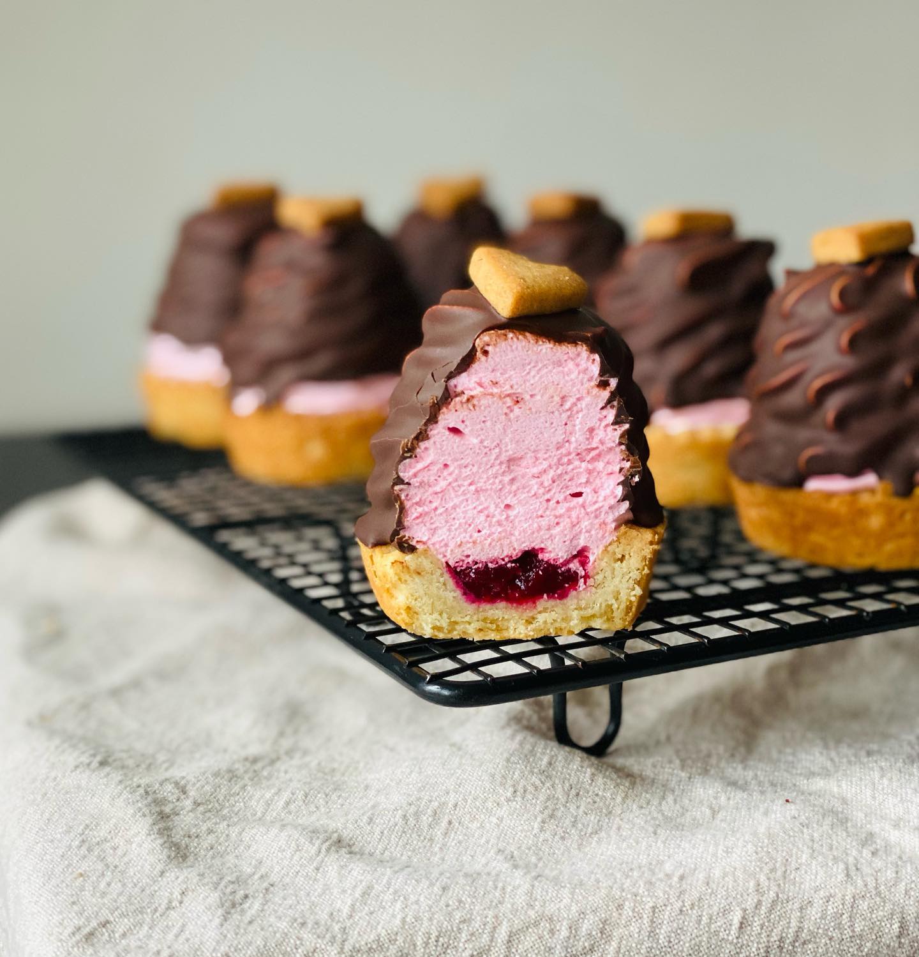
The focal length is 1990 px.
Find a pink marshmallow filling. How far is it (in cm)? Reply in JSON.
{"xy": [520, 472], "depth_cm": 41.1}
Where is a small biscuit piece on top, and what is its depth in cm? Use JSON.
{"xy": [524, 283], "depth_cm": 39.9}
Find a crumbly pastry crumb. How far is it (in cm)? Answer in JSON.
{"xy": [503, 620], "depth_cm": 41.9}
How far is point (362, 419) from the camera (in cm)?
56.6
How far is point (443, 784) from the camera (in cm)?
42.4
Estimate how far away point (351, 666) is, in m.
0.517
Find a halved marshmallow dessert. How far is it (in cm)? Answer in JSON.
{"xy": [514, 465], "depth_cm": 41.0}
